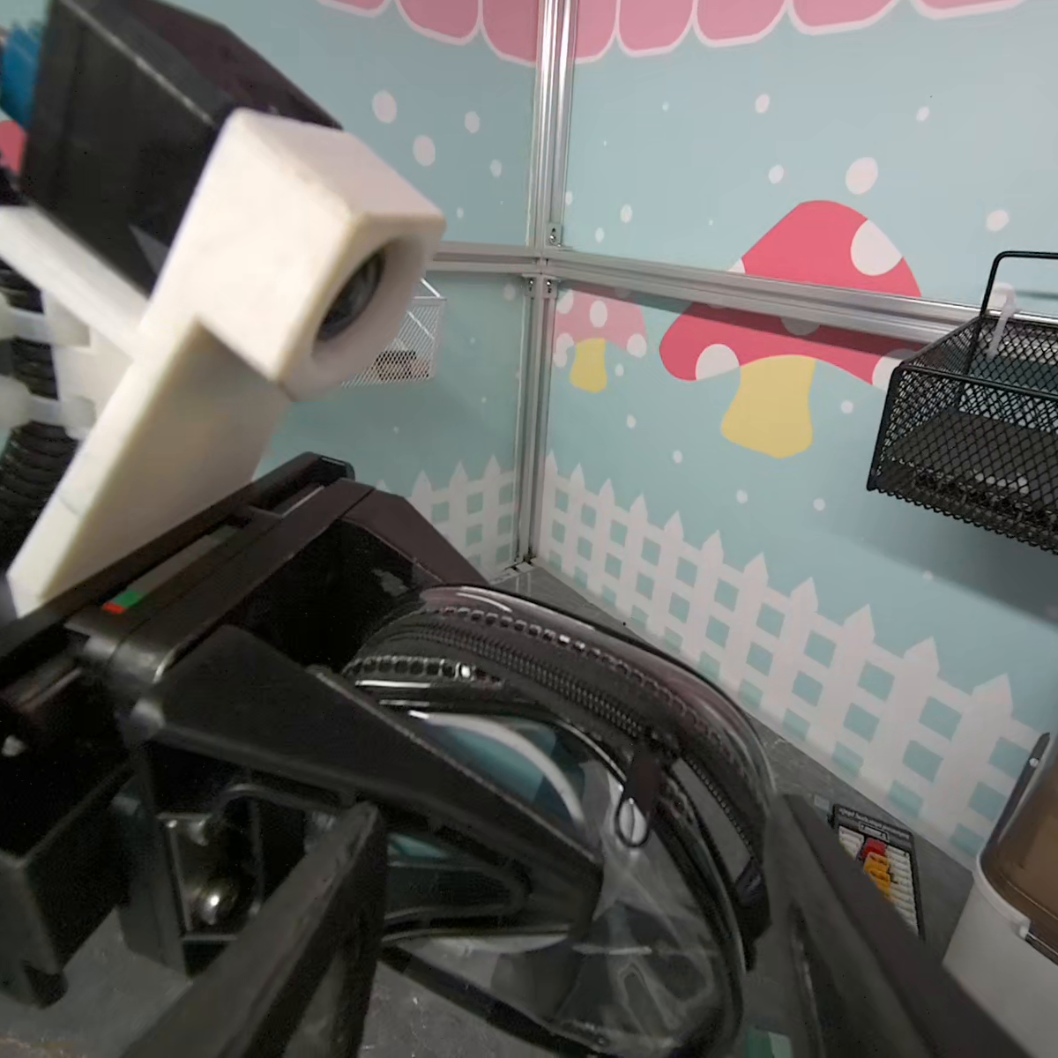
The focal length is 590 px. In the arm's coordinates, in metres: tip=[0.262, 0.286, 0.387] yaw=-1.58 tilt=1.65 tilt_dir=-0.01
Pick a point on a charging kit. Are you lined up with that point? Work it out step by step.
Charging kit: pixel (450, 879)
Spot straight below the gripper: (567, 880)
Offset right in the image ~ -0.020 m
Offset up in the image ~ 0.005 m
Image right, in the arm's axes = (cos(yaw), sin(yaw)) = (cos(-1.58), sin(-1.58)) = (-0.009, -1.000)
Image up, in the arm's axes = (-sin(yaw), cos(yaw)) = (1.000, -0.009)
Move = offset right * image right + offset up * image up = -0.020 * (-0.009, -1.000) + 0.005 * (1.000, -0.009) = (0.005, 0.020) m
Target = tip + move = (0.262, 0.286) + (0.005, 0.020) = (0.267, 0.306) m
Length of the move = sqrt(0.005**2 + 0.020**2) = 0.021 m
Lined up (within 0.02 m)? 0.021 >= 0.02, so no
